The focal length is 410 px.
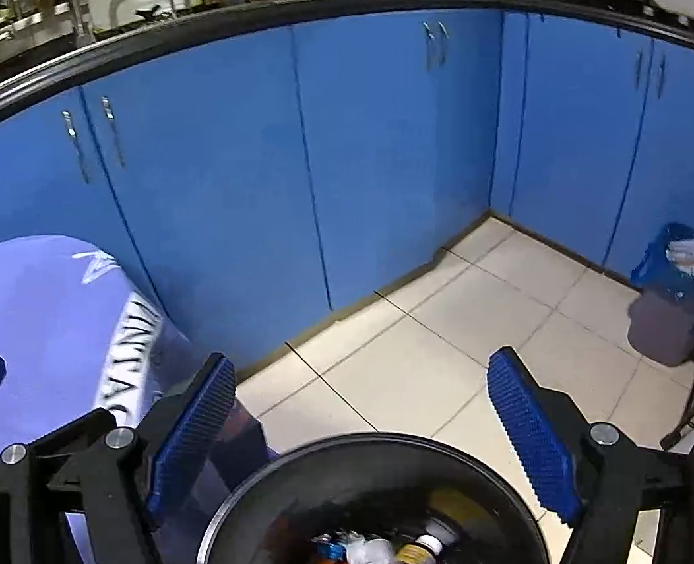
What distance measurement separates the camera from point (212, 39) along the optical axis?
0.531m

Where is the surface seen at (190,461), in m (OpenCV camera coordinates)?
(-0.037, 0.043, 0.084)

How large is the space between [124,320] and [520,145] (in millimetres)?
1203

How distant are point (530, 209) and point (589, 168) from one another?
0.281 meters

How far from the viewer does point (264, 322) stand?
0.917 m

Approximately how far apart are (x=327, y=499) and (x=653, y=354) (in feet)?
3.224

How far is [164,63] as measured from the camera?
503 millimetres

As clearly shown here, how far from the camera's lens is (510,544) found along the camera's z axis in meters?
0.228

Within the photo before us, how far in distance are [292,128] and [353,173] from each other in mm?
197

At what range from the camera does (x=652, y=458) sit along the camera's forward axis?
6.5 cm

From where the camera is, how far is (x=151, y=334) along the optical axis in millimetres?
277

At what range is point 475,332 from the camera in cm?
102.5

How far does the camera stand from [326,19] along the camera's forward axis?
0.629 m

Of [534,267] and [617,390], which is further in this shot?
[534,267]

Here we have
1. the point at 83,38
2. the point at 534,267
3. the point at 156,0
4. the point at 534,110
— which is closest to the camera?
the point at 83,38

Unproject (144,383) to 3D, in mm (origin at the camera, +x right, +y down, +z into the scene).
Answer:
(-132, 68, 237)

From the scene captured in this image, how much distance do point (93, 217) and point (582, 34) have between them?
3.849 ft

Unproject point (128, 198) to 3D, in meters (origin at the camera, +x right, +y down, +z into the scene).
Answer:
(-0.352, -0.128, 0.575)

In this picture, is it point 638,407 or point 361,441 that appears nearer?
point 361,441

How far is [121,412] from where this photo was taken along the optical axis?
218mm

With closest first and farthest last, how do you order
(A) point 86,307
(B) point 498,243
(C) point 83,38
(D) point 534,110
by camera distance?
(A) point 86,307 → (C) point 83,38 → (D) point 534,110 → (B) point 498,243

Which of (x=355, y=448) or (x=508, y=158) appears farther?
(x=508, y=158)

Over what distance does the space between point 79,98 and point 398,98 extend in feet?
2.123
